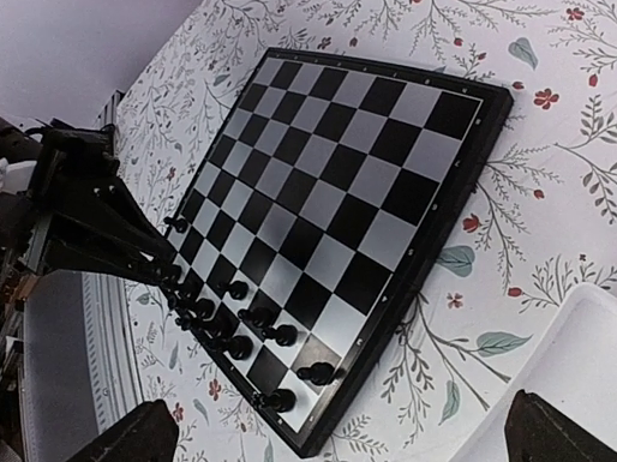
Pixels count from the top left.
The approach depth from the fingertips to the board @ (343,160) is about 23.1 centimetres.
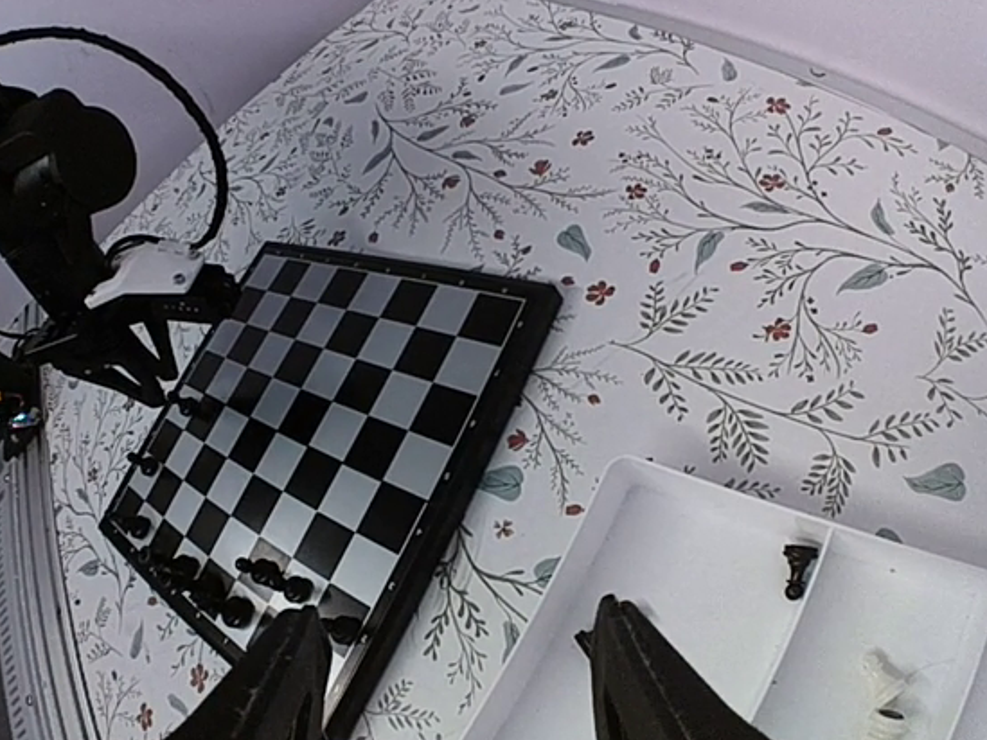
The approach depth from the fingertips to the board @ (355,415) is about 24.3 centimetres.
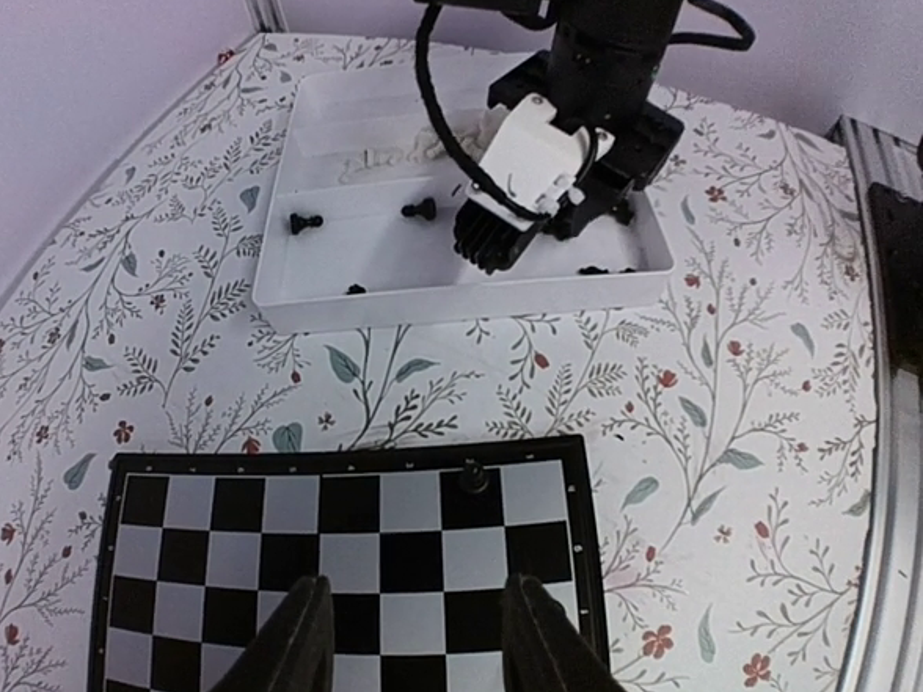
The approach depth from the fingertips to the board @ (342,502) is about 14.2 centimetres.
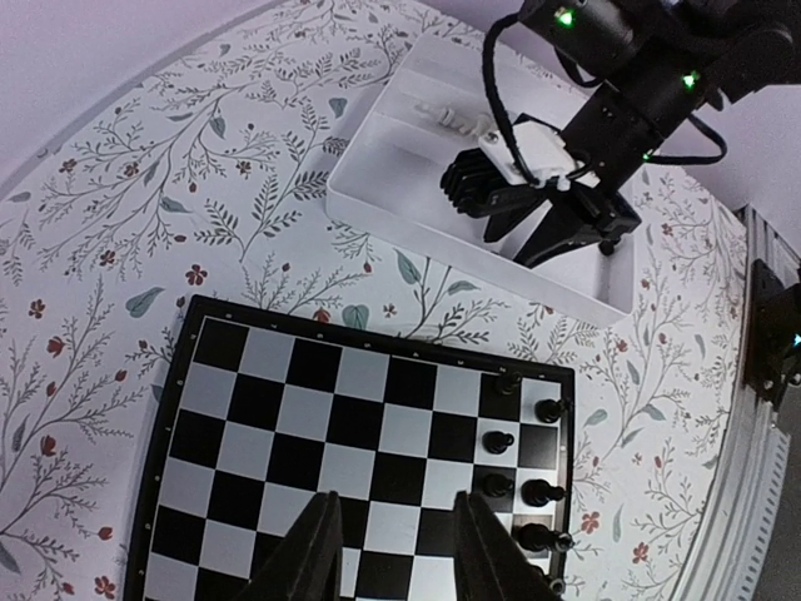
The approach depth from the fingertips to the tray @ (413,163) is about 32.5 centimetres.
